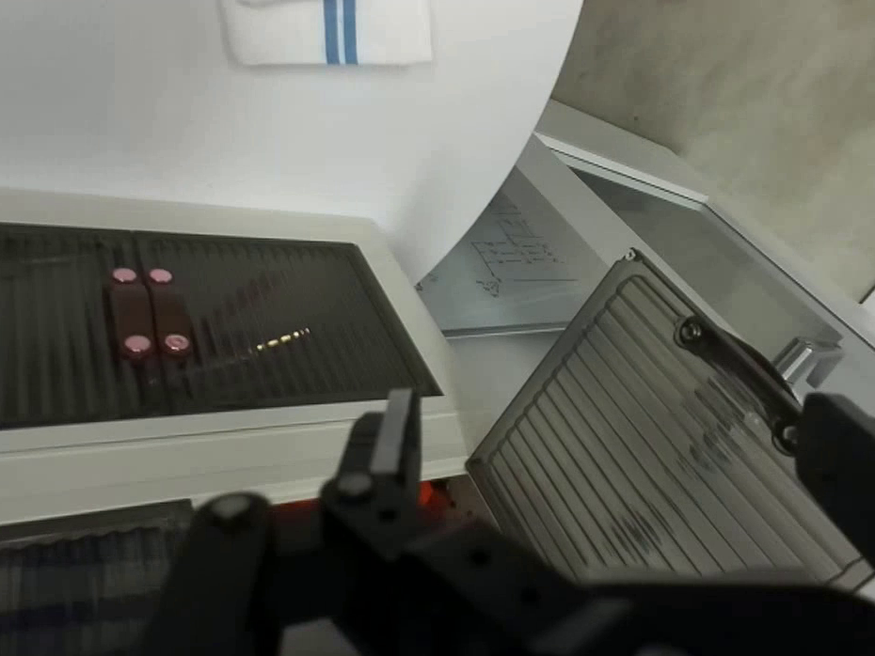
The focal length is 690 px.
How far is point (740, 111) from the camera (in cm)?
199.8
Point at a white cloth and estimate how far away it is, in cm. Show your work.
Position in the image: (285, 31)
Endpoints: (227, 32), (429, 32)
Apparent size = 429 - 227 = 202 px
Real size ~ 15.4 cm
Depth = focal length * real size / apparent size = 690 * 15.4 / 202 = 52.6 cm
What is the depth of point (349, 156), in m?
0.639
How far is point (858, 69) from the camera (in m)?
2.110
